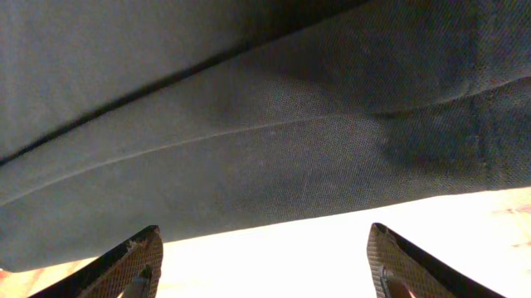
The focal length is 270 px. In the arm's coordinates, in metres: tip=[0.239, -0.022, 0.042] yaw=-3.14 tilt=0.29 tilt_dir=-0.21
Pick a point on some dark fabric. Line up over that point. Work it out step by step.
Dark fabric: at (362, 116)
Going straight down, the gripper lands at: (291, 178)
Gap right in the picture ≈ 0.031 m
Gap up in the picture ≈ 0.036 m
Picture right, in the arm's axes = (cos(yaw), sin(yaw)) = (cos(-3.14), sin(-3.14)) = (-1.000, -0.002)
Picture up, in the arm's axes = (-sin(yaw), cos(yaw)) = (0.002, -1.000)
Move = gap right × picture right + gap up × picture up = 0.031 × (-1.000, -0.002) + 0.036 × (0.002, -1.000) = (-0.031, -0.036) m
New position = tip + move = (0.239, -0.022) + (-0.031, -0.036) = (0.208, -0.058) m
Length of the move = √((-0.031)² + (-0.036)²) = 0.048 m
Already lined up (within 0.02 m)? 0.048 ≥ 0.02, so no
